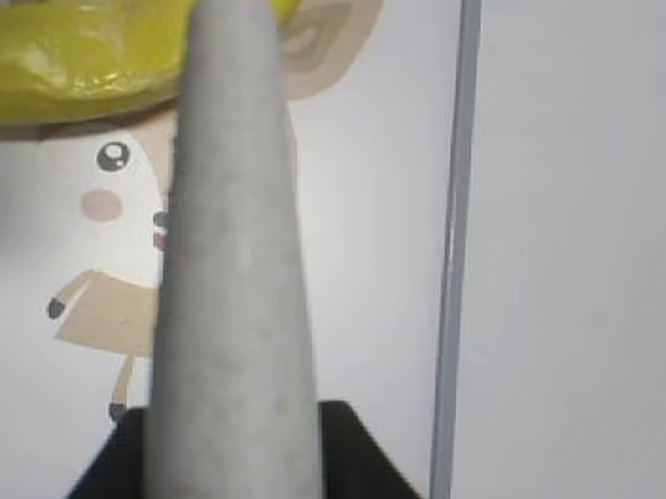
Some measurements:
Query: what depth is point column 169, row 120 at
[cm]
Result: 31.0 cm
Query: By what amount is point column 538, row 307 deeper than point column 188, row 384? [cm]
Result: 24.5 cm
Query: Compare point column 193, row 486 with point column 322, row 138: which one is closer to the camera?
Result: point column 193, row 486
Query: Let me know whether point column 103, row 412 is farther from the camera than 10 cm. Reply YES or NO.
Result: YES
